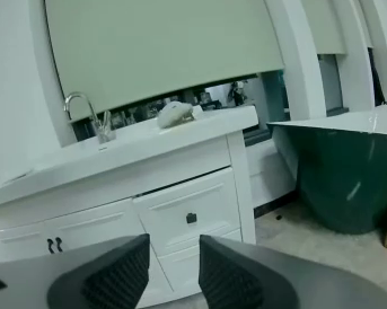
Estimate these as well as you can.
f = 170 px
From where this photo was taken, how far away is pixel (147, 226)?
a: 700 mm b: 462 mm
b

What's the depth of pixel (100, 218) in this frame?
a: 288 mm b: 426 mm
b

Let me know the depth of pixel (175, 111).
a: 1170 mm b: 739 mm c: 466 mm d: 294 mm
b

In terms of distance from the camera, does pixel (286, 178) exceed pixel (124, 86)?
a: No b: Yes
b

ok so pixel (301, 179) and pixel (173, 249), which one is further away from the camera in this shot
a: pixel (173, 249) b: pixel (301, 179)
b

